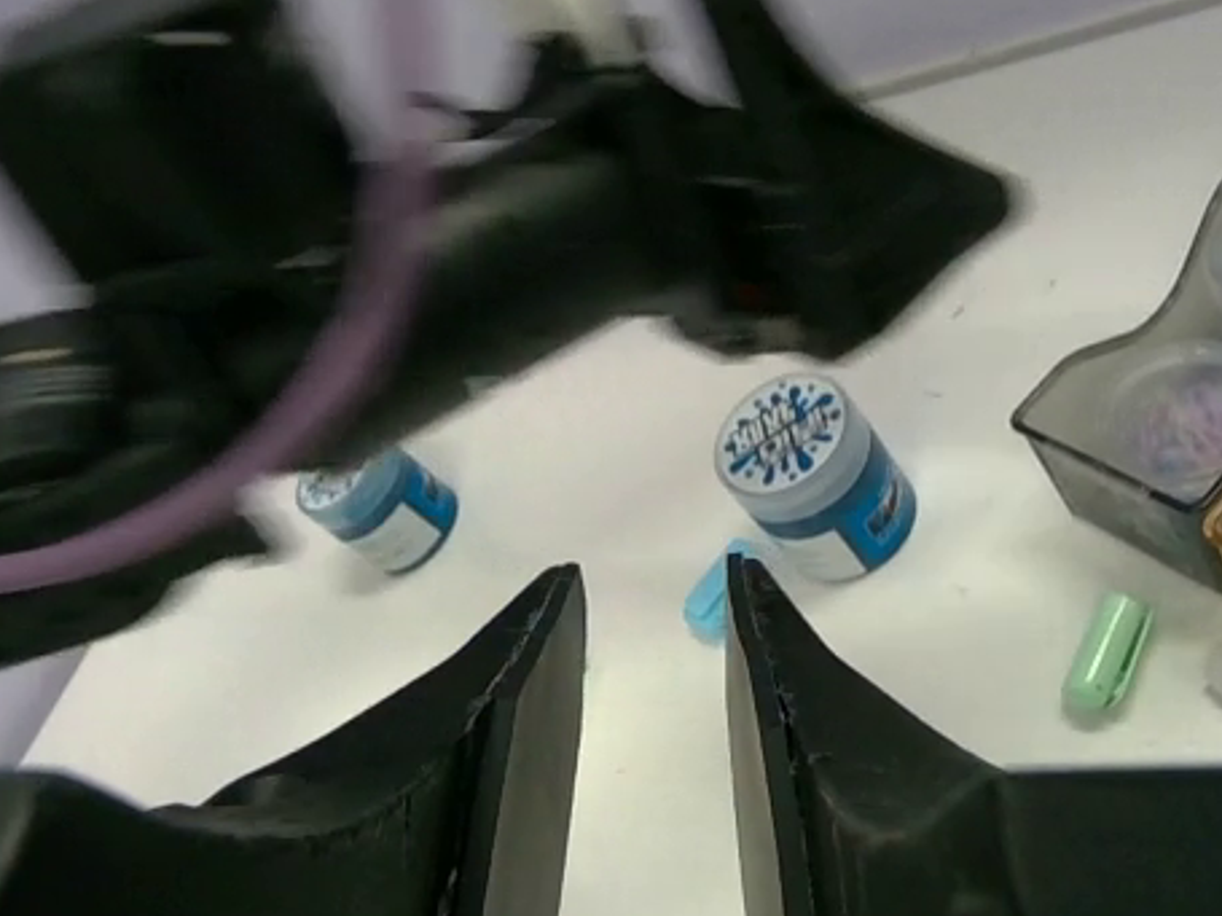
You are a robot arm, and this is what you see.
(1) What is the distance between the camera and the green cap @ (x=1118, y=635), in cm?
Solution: around 35.9 centimetres
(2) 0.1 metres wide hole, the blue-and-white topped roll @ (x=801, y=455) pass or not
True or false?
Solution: true
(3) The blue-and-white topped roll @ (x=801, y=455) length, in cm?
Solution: around 8.9 centimetres
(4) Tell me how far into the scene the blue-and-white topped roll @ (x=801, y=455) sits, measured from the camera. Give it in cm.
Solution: around 41.6 centimetres
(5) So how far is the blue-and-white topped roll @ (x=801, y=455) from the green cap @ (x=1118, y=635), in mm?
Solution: around 132 millimetres
